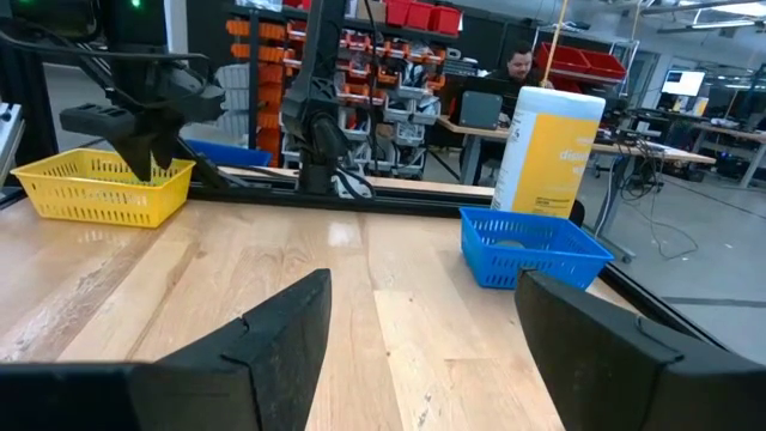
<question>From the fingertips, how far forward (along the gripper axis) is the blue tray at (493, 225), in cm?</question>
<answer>37.7cm</answer>
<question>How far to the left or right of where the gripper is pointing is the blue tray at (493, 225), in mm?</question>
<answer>right 131mm</answer>
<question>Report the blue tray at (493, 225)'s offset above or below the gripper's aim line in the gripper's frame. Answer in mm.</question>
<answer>down 132mm</answer>
